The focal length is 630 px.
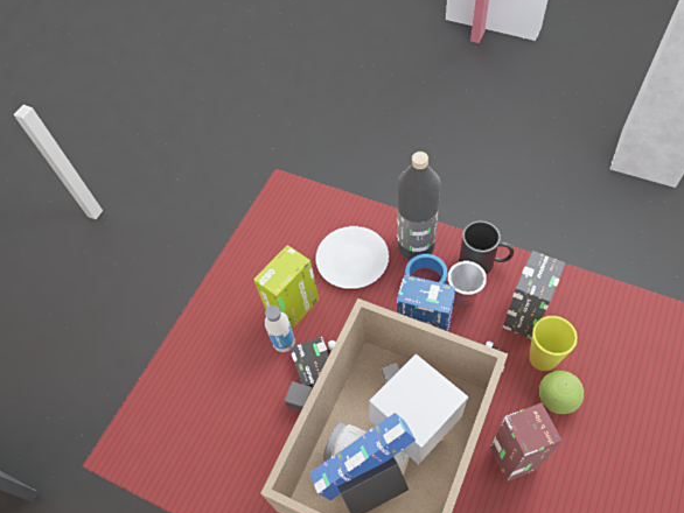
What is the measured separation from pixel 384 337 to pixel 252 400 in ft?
1.006

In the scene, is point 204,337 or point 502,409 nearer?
point 502,409

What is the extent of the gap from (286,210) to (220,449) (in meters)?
0.599

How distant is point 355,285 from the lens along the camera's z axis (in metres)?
1.418

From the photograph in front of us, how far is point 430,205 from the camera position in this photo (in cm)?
128.5

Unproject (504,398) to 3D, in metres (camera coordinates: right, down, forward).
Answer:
(0.332, 0.289, 1.270)

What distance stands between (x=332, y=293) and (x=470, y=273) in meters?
0.314

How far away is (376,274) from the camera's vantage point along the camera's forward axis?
142.9cm

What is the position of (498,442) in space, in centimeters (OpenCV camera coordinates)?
(28.8, 34.1, 114.3)

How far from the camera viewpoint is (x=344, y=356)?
4.017 feet

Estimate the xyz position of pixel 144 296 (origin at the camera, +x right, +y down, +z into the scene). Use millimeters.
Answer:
(-807, 165, 2558)

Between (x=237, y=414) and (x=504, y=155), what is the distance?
1.940 metres

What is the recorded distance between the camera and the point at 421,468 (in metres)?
1.207

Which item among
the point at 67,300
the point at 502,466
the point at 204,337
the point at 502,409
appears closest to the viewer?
the point at 502,466

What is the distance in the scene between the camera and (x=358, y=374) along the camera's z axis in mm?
1318

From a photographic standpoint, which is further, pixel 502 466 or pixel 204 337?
pixel 204 337

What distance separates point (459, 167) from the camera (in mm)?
2786

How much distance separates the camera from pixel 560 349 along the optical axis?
127.8cm

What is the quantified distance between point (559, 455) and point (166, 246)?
76.12 inches

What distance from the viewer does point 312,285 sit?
1351mm

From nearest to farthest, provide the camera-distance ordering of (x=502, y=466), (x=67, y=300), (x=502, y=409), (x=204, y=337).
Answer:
(x=502, y=466), (x=502, y=409), (x=204, y=337), (x=67, y=300)

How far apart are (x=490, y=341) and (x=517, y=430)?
0.321 metres
